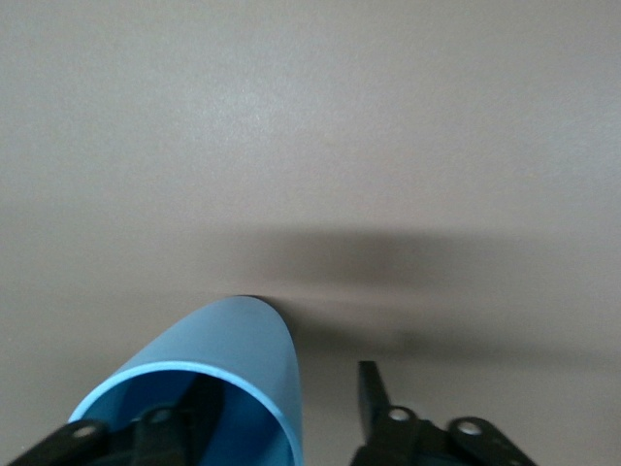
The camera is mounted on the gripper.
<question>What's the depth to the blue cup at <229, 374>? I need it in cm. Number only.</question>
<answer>11.7</answer>
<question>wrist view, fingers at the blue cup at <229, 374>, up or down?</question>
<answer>up</answer>
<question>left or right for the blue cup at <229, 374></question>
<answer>left</answer>
